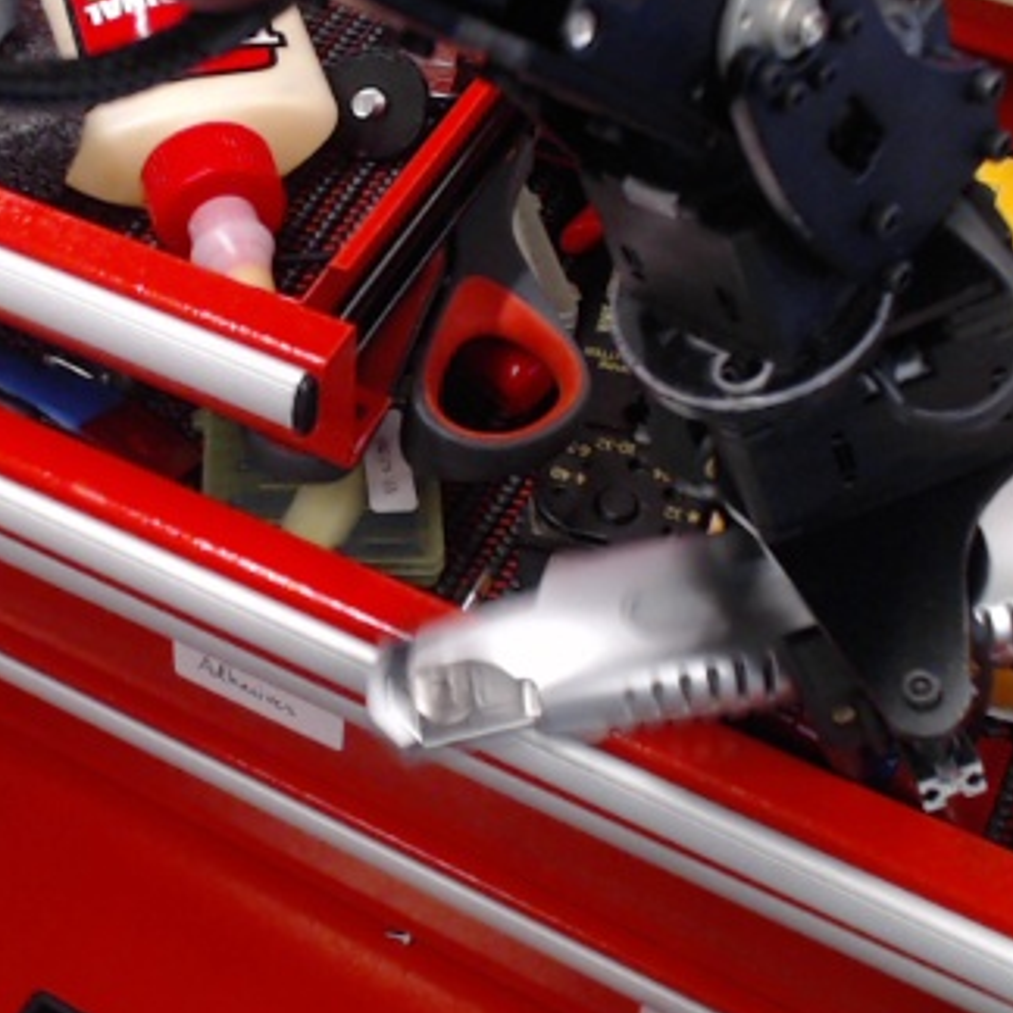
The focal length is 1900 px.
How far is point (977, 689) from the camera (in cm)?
29.7
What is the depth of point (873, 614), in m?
0.281
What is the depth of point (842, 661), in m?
0.293
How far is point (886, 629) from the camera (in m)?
0.279
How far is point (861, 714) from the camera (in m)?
0.294
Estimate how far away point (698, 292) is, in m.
0.252
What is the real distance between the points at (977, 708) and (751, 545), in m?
0.065
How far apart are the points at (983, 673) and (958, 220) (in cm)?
7.6
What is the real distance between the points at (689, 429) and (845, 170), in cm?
11.3
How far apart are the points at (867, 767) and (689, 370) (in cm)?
10.4
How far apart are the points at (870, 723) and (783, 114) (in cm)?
12.8
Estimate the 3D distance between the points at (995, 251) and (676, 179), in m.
0.053
